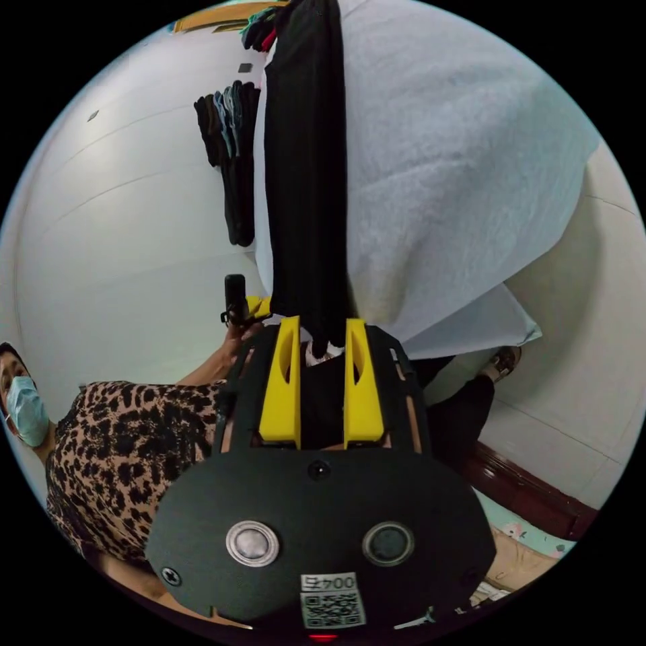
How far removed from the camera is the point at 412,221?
101 millimetres
